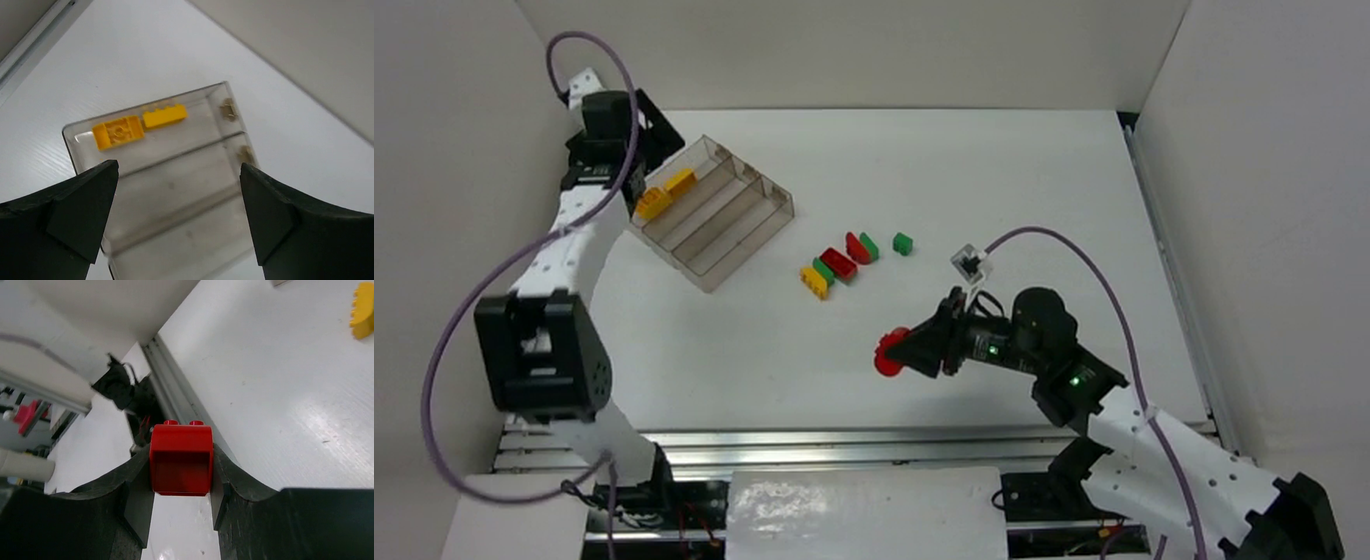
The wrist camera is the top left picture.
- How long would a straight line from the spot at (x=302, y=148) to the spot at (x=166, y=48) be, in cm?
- Around 31 centimeters, point to point.
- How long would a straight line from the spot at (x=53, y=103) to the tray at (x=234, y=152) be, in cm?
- Around 28 centimeters, point to point.
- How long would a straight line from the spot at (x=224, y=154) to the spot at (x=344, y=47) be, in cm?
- Around 24 centimeters, point to point.
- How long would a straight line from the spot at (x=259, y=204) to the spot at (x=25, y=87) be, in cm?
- Around 33 centimeters, point to point.
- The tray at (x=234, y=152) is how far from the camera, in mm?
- It's roughly 380 millimeters from the lens.
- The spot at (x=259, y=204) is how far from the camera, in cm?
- Looks like 11 centimeters.
